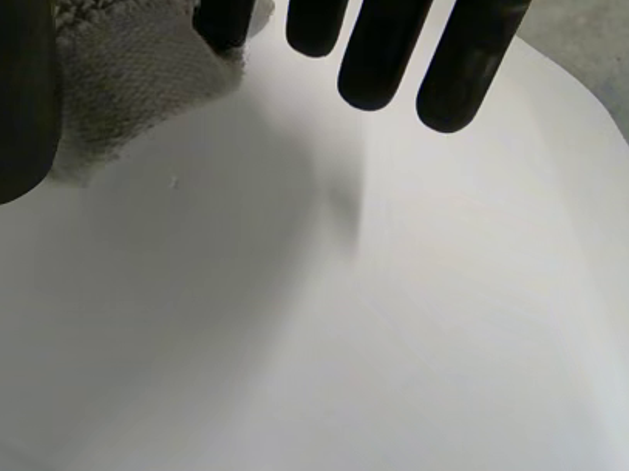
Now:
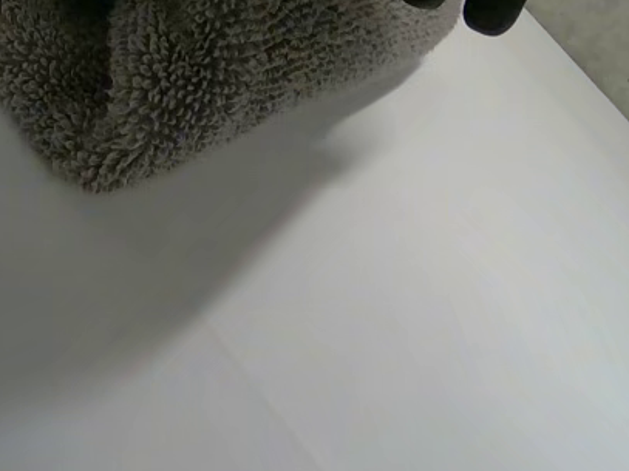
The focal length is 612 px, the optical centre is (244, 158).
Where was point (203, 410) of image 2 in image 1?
out of view
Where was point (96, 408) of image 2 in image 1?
out of view
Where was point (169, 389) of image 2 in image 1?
out of view
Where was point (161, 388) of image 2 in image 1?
out of view
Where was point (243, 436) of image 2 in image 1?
out of view
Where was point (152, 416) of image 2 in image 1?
out of view
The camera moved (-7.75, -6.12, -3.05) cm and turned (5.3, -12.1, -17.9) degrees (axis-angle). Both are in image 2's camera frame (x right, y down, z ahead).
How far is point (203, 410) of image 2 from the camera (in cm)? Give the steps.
In image 1: out of view, so can't triangulate
Depth by eye ≈ 12.5 cm
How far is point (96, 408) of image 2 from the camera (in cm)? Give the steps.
In image 1: out of view, so can't triangulate
Depth by eye ≈ 11.3 cm
